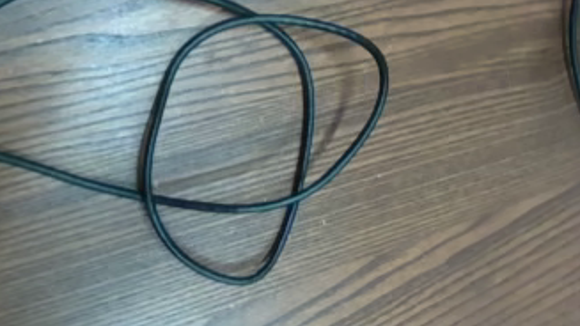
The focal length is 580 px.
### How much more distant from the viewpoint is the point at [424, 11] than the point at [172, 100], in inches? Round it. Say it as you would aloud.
Two inches.

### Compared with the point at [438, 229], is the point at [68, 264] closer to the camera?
Yes.

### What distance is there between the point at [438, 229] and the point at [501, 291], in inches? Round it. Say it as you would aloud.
Three inches.

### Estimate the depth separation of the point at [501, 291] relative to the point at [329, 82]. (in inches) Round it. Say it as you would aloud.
Three inches.

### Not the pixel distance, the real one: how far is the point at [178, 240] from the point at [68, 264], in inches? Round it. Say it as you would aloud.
Two inches.

